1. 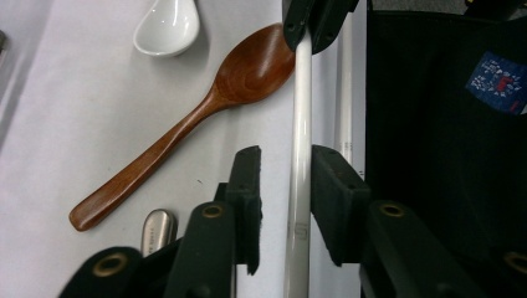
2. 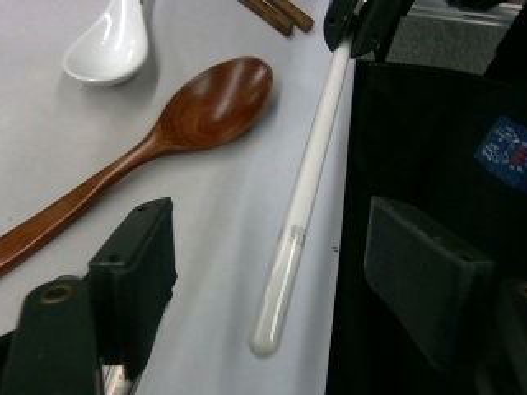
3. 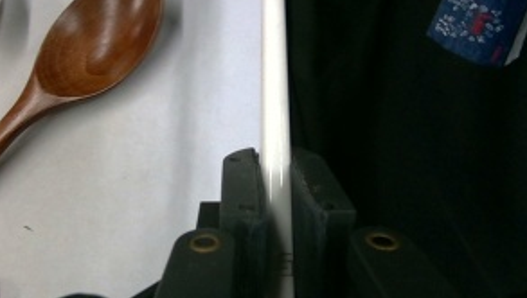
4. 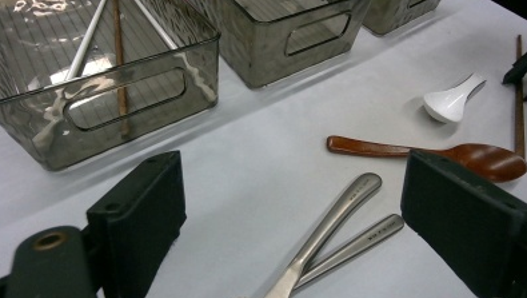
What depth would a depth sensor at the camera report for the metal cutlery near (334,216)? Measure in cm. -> I'd say 22.5 centimeters.
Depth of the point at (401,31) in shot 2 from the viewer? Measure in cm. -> The point at (401,31) in shot 2 sits about 112.6 centimeters away.
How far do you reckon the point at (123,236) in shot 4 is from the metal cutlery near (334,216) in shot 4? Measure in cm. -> It's about 18.5 centimeters.
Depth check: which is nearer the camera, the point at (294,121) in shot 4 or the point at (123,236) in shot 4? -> I'd say the point at (123,236) in shot 4.
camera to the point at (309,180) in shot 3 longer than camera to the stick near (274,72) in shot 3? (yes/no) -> No.
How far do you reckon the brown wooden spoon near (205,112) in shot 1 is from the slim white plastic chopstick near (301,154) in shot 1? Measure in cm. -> About 9.5 centimeters, straight-line.
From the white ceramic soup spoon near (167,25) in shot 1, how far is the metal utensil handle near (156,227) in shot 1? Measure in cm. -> About 13.3 centimeters, straight-line.
